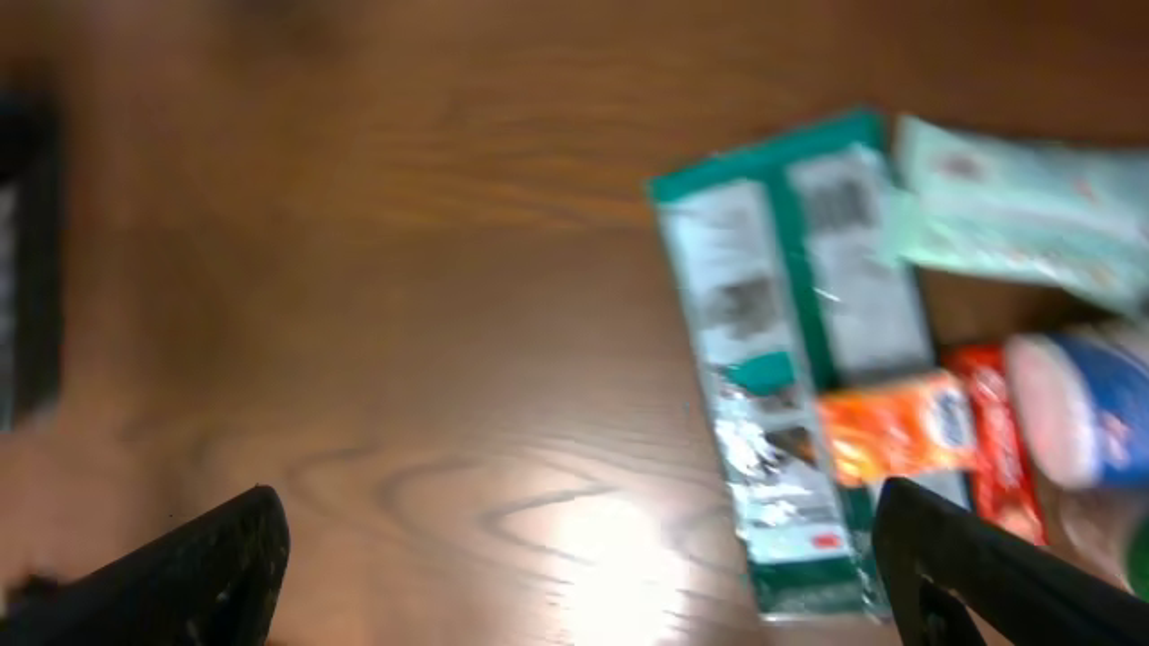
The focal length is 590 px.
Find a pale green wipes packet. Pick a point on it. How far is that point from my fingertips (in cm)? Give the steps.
Where the fingertips would meet: pixel (567, 534), depth ≈ 9.5 cm
Pale green wipes packet: pixel (1018, 212), depth ≈ 30.9 cm
Forward = object depth − fingertip depth = 30.9 − 9.5 = 21.4 cm
Right of the fingertips ≈ 24.1 cm
Down from the fingertips ≈ -9.3 cm
Distance = √(forward² + right² + down²) = √(21.4² + 24.1² + (-9.3)²) = 33.5 cm
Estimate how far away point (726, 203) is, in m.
0.37
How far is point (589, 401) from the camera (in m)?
0.42
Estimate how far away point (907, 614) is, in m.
0.09
